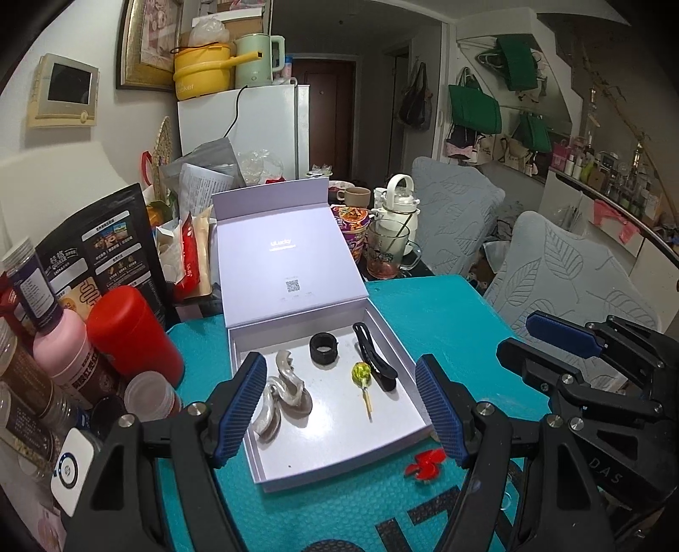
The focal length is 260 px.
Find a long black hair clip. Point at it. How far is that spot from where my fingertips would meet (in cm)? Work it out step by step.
Where the fingertips would meet: at (337, 355), depth ≈ 13.1 cm
Long black hair clip: at (376, 359), depth ≈ 35.7 cm
Ahead = object depth − fingertip depth = 35.7 − 13.1 = 22.6 cm
Right of the fingertips ≈ 5.5 cm
Down from the fingertips ≈ 6.7 cm
Straight-line distance = √(ahead² + right² + down²) = √(22.6² + 5.5² + 6.7²) = 24.2 cm
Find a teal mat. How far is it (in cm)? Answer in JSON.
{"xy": [450, 323], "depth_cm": 43.8}
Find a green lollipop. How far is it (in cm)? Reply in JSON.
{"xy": [362, 376], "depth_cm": 33.5}
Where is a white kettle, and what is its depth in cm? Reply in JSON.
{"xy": [401, 200], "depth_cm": 55.2}
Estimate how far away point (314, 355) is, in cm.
36.4
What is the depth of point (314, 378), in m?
0.351
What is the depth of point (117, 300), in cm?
24.5
